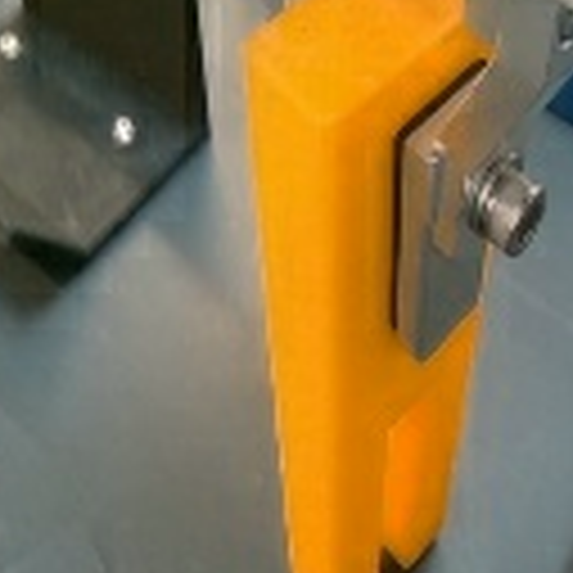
Operator: Give the depth of point column 78, row 534 relative to the camera. Answer in a sentence.
Robot: The depth is 24.2 centimeters.
Operator: From this vantage point, how far off is point column 110, row 241? Tell me briefly.
Robot: Somewhere near 31.0 centimeters.
Operator: Point column 331, row 444 is it farther from camera than point column 15, row 69? Return a boolean.
Robot: false
